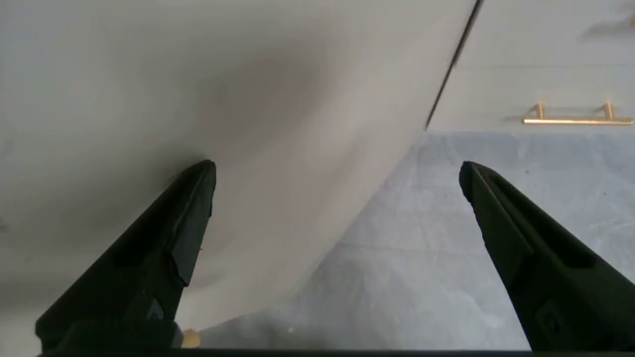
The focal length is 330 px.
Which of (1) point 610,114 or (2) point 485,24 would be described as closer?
(2) point 485,24

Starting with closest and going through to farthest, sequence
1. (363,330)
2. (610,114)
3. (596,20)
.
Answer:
(596,20)
(610,114)
(363,330)

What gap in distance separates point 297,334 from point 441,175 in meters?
0.477

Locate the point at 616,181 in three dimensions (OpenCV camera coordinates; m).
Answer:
(0.631, 0.011, 0.679)

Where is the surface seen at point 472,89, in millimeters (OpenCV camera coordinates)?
(220, -122, 455)

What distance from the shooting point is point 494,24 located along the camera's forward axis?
0.337 metres

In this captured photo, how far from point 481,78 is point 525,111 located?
0.124 m

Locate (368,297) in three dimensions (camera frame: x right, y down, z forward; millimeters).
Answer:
(113, 261, 698)

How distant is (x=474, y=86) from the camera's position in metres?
0.447

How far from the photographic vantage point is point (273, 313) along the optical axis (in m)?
0.720

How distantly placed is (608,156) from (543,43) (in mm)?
516

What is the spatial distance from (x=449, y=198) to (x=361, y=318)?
32.6 centimetres

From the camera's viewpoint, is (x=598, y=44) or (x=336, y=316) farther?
(x=336, y=316)

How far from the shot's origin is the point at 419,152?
0.766m

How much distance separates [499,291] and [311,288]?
0.393 metres

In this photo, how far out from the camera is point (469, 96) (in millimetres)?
472

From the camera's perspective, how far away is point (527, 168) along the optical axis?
716 mm

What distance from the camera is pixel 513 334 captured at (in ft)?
2.093

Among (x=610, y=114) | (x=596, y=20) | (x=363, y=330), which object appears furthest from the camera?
(x=363, y=330)

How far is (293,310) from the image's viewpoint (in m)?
0.714

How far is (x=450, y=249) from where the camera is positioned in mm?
699

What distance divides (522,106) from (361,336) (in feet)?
1.726

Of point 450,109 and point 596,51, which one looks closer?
point 596,51
